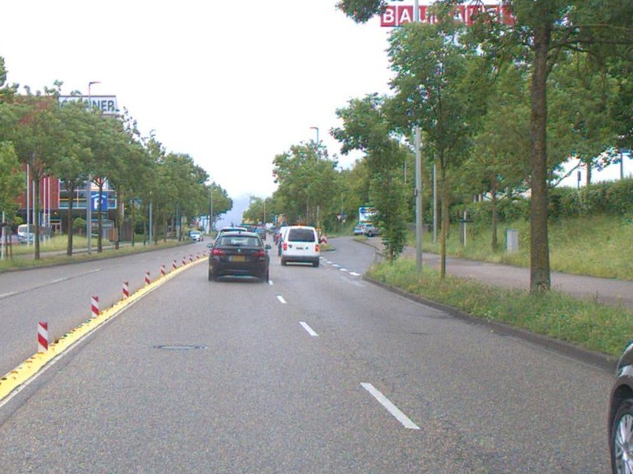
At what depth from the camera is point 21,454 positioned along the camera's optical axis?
8.45 metres

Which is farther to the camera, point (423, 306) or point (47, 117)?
point (47, 117)

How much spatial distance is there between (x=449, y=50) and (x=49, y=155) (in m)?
33.8

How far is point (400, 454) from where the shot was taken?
884 cm

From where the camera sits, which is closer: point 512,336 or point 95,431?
point 95,431

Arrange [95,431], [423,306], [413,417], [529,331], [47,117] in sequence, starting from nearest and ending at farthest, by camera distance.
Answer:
1. [95,431]
2. [413,417]
3. [529,331]
4. [423,306]
5. [47,117]

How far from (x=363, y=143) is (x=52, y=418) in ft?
110

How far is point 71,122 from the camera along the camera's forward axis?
61.4 meters

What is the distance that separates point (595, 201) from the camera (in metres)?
55.4

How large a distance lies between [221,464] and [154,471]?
0.50 metres

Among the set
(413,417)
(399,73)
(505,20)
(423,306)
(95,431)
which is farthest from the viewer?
(399,73)

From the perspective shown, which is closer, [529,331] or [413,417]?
[413,417]

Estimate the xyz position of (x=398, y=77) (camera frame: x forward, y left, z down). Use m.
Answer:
(32.31, -2.09, -3.92)

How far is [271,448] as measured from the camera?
8.84 metres

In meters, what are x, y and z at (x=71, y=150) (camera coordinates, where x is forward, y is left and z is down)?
(59.80, 11.87, -4.01)

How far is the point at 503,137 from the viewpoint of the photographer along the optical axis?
54.0m

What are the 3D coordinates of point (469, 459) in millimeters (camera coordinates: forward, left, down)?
(8601, -1032, 1444)

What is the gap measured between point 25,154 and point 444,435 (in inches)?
2072

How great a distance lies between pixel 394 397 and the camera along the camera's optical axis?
11.9m

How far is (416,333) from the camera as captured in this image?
64.0 ft

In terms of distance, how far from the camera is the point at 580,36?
23.2m

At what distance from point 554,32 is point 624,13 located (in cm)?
162

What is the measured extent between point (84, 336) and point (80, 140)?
44.1 m
